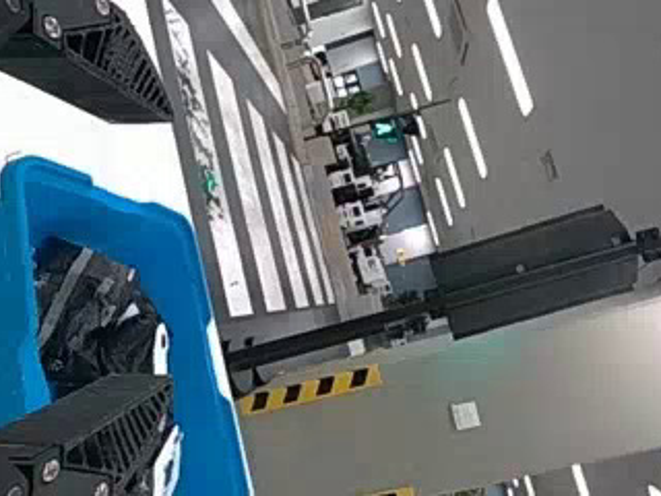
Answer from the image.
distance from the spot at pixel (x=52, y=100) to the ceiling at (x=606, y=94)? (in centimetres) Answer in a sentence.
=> Taking depth into account, the spot at pixel (x=52, y=100) and the ceiling at (x=606, y=94) are 349.9 cm apart.
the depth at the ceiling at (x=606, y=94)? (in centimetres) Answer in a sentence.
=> Measured from the camera, the ceiling at (x=606, y=94) is 303.2 cm away.
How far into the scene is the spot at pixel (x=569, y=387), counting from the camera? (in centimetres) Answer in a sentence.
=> The distance from the camera to the spot at pixel (x=569, y=387) is 220.4 cm.
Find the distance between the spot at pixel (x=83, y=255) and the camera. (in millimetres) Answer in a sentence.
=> Measured from the camera, the spot at pixel (x=83, y=255) is 352 mm away.
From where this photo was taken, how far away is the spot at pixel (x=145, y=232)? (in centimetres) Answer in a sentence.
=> The distance from the camera to the spot at pixel (x=145, y=232) is 46.4 cm.
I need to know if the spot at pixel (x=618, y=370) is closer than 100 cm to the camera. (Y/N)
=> N
